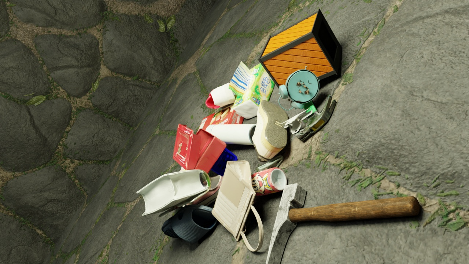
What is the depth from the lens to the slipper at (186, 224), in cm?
100.6
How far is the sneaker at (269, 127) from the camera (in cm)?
98.4
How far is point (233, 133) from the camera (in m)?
1.081
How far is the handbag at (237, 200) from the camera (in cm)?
82.5
